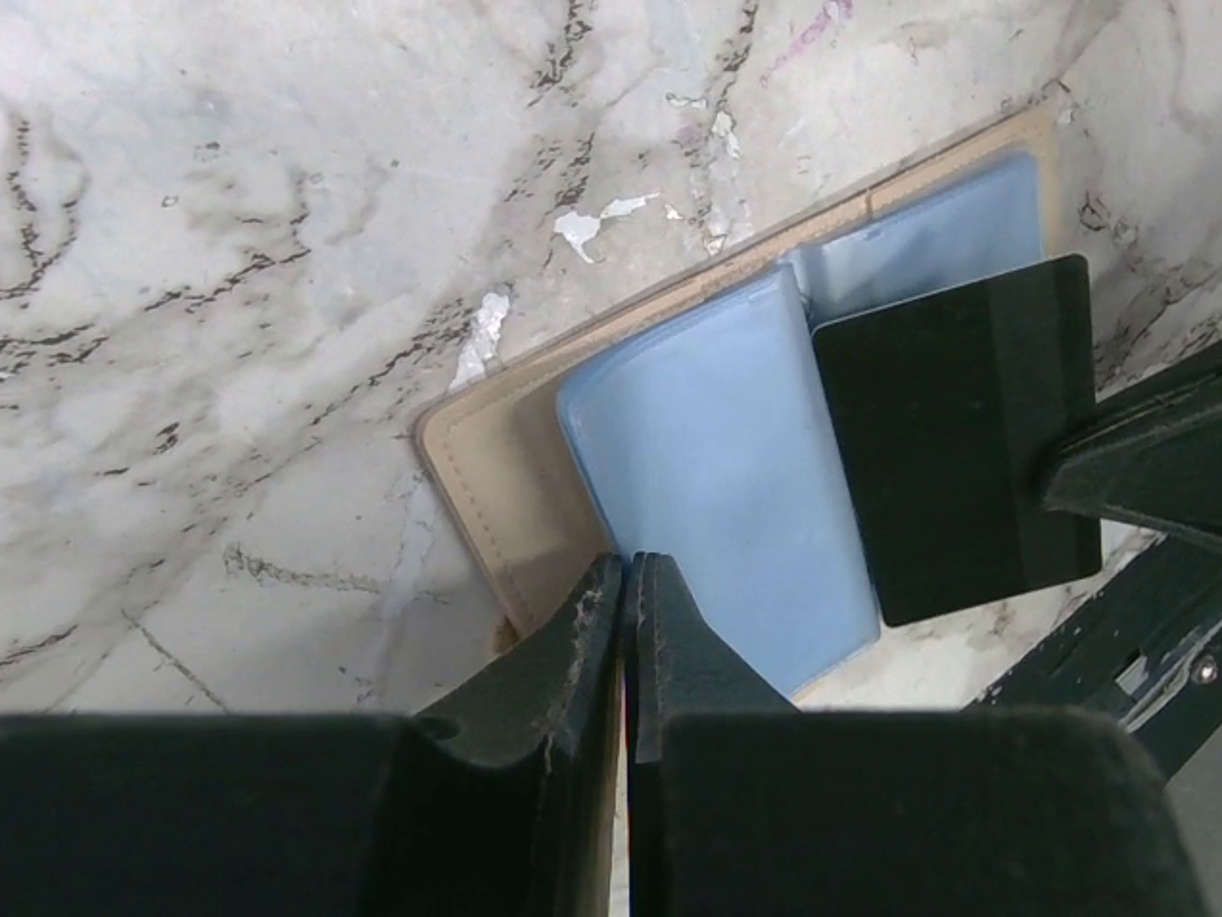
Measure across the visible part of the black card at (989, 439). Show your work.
Physical span: about 5.3 cm
Edges: (847, 475), (1091, 414)
Apparent span = sqrt((1091 - 847)^2 + (475 - 414)^2) = 252 px
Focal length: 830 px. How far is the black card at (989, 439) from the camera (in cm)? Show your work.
Depth = focal length * physical span / apparent span = 830 * 5.3 / 252 = 17.5 cm
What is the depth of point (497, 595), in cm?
15.5
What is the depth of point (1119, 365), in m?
0.242
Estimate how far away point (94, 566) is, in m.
0.120
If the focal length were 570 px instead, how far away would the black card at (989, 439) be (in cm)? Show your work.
Depth = focal length * physical span / apparent span = 570 * 5.3 / 252 = 12.0 cm
